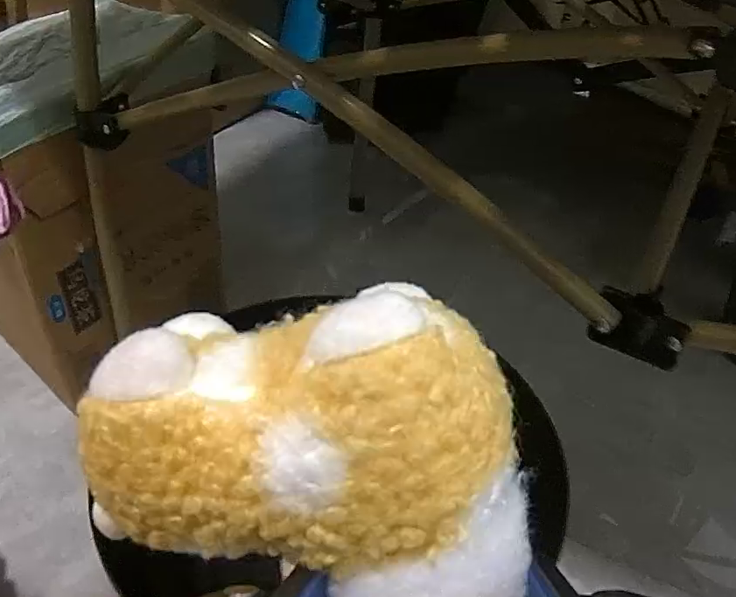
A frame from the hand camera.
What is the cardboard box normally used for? Storing or transporting goods
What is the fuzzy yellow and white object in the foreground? A plush toy
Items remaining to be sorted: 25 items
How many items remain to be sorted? 25 items
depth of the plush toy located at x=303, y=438 Looks like 108 millimeters.
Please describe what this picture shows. A yellow and white plush toy is held close to the camera above a round black object, with a cardboard box and a folding metal frame on a grey floor behind it.
